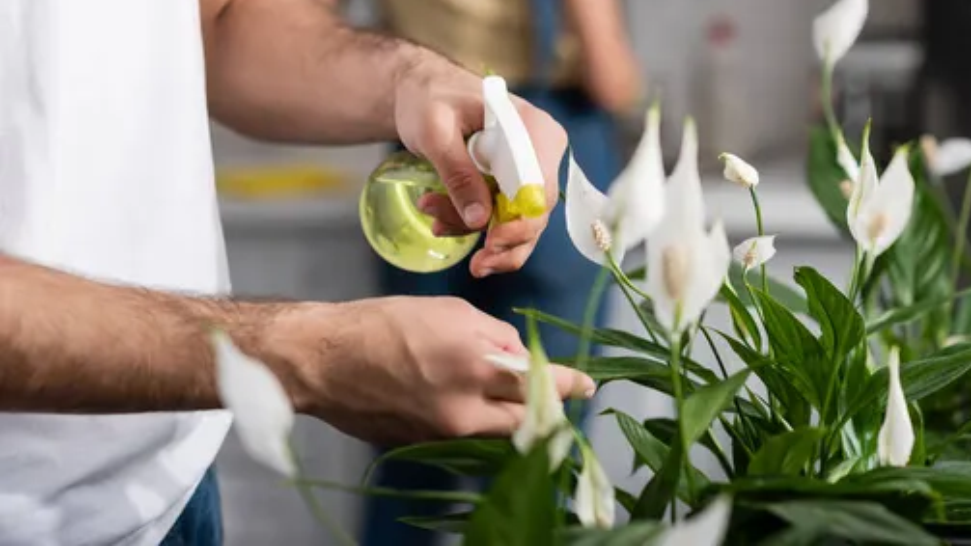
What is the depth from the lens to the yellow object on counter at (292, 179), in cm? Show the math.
Edges: (216, 183), (352, 177)
Physical size across the view ≈ 23.1 cm
Apparent size = sqrt((352 - 216)^2 + (183 - 177)^2) = 136 px
Focal length ≈ 1730 px
Distance from the camera = focal length * physical size / apparent size = 1730 * 23.1 / 136 = 293.8 cm
